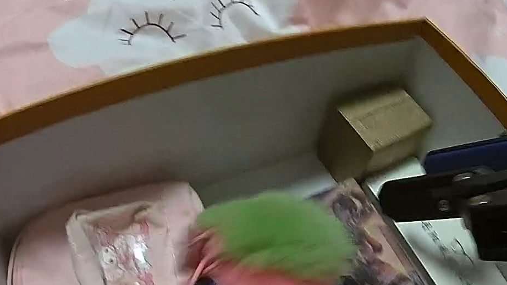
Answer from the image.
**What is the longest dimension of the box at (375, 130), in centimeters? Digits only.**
8.2

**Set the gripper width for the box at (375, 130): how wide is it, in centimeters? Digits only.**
5.1

